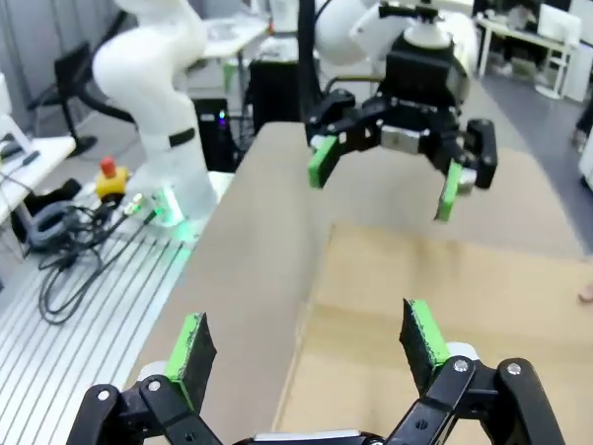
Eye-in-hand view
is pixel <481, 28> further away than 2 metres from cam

Yep.

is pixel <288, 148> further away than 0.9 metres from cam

Nope.

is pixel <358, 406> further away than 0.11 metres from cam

Yep.

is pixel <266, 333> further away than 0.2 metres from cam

Yep.

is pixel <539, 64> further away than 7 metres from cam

Nope.

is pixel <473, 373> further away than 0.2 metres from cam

Nope.

